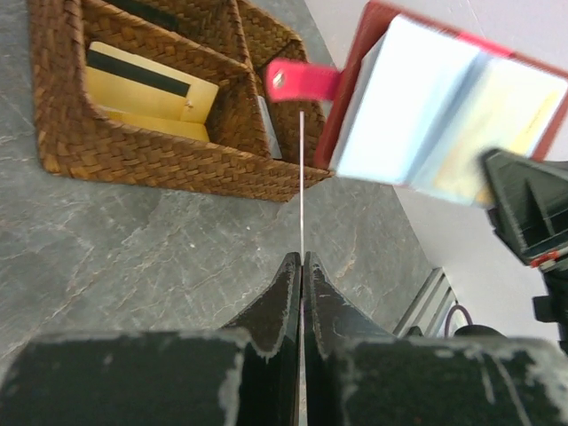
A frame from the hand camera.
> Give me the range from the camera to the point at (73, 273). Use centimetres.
around 26.4 centimetres
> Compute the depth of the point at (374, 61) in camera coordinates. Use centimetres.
around 20.9 centimetres
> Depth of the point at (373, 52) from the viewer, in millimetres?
around 209 millimetres
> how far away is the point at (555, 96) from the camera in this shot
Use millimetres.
around 233 millimetres
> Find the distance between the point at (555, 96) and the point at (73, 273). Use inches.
around 13.2 inches
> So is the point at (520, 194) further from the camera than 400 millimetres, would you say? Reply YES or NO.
NO
